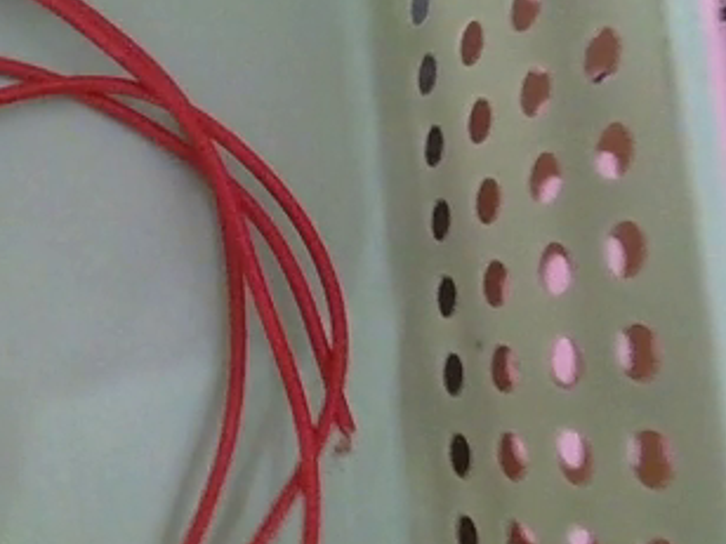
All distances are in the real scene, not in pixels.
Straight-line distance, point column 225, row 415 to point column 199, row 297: 0.9 in.
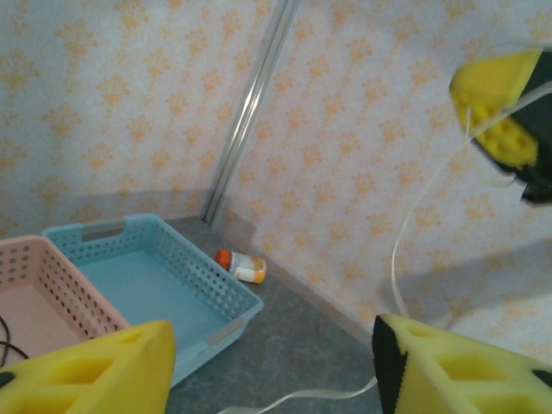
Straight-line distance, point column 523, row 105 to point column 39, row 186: 25.1 in.
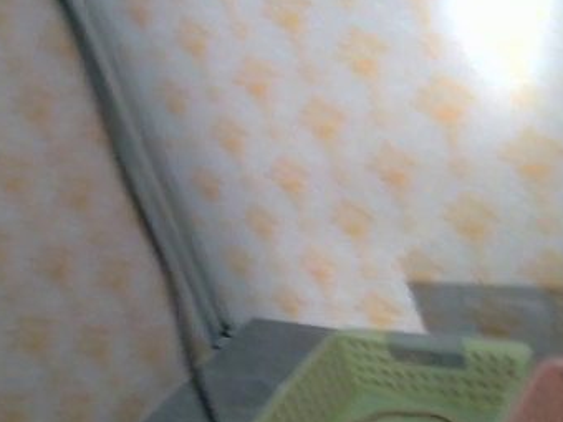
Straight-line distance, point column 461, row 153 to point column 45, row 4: 20.9 in.
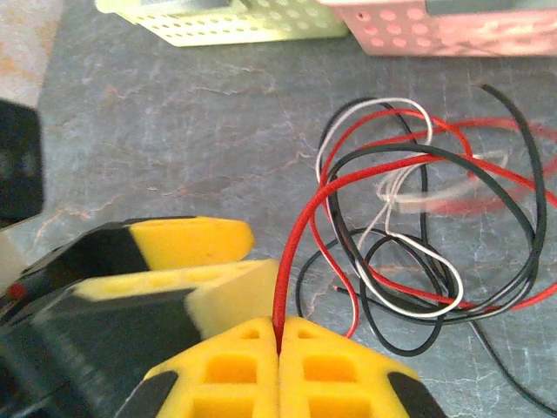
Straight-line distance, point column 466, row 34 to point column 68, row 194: 17.3 in.
